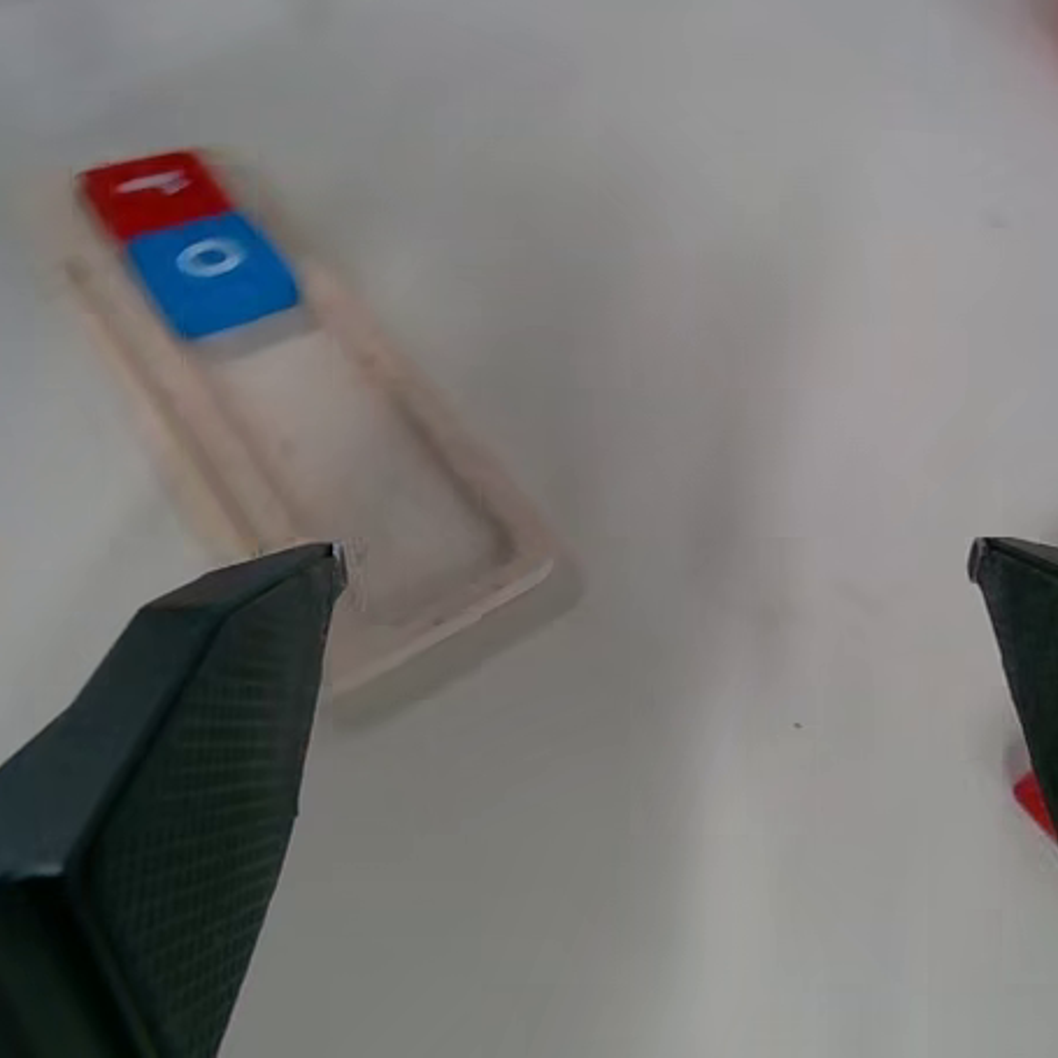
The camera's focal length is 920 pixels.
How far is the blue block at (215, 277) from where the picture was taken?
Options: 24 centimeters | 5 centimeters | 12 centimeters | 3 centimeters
24 centimeters
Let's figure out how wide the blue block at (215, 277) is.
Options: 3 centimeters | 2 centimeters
3 centimeters
